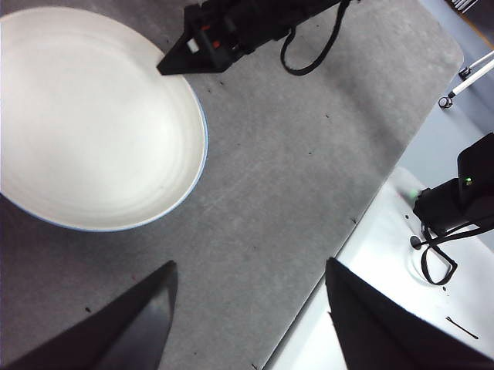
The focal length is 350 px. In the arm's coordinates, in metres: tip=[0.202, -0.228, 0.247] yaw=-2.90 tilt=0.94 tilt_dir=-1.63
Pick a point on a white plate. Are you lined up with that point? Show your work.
White plate: at (105, 135)
Going straight down, the gripper lands at: (157, 341)
Offset right in the picture ≈ -0.075 m
Offset up in the picture ≈ 0.164 m
Picture right, in the arm's axes = (cos(yaw), sin(yaw)) = (cos(-2.90), sin(-2.90)) = (-0.971, -0.239)
Picture up, in the arm's axes = (-sin(yaw), cos(yaw)) = (0.239, -0.971)
Move = offset right · picture right + offset up · picture up = -0.075 · (-0.971, -0.239) + 0.164 · (0.239, -0.971) = (0.112, -0.141) m
New position = tip + move = (0.202, -0.228) + (0.112, -0.141) = (0.314, -0.369) m
Distance to move = √(0.112² + (-0.141)²) = 0.180 m
Lined up (within 0.02 m)? 0.180 ≥ 0.02, so no
